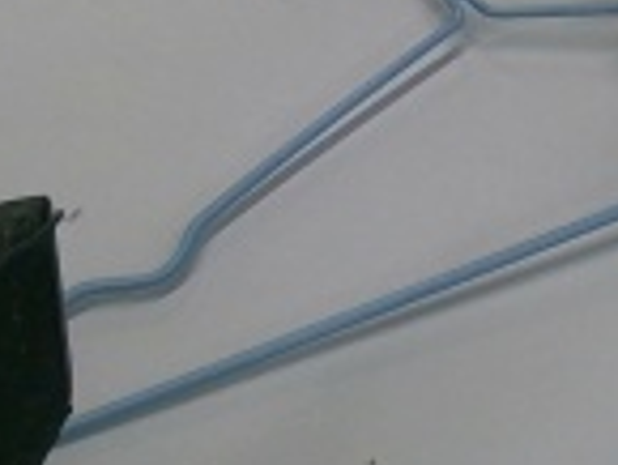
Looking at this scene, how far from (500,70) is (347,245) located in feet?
0.317

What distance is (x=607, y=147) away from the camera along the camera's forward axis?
0.978 feet

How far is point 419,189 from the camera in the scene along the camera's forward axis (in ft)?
0.943

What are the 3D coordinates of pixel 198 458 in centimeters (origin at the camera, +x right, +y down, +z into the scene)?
(-2.7, 5.5, 23.2)

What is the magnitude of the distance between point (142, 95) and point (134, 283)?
8.1 cm

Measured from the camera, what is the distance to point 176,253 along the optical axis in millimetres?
270

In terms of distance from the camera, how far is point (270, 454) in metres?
0.232

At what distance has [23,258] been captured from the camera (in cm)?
8.5

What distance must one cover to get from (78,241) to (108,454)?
0.229ft

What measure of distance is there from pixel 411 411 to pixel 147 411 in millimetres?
67

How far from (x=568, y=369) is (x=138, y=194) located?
0.138 m

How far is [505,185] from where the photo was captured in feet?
0.944

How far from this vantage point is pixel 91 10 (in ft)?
1.133

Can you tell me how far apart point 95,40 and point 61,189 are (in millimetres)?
72

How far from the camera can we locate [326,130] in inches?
11.98

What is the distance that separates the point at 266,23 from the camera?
34.0cm

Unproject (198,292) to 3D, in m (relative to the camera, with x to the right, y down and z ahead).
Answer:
(-0.031, 0.016, 0.263)

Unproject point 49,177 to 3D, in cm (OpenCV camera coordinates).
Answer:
(-8.0, -1.8, 29.2)
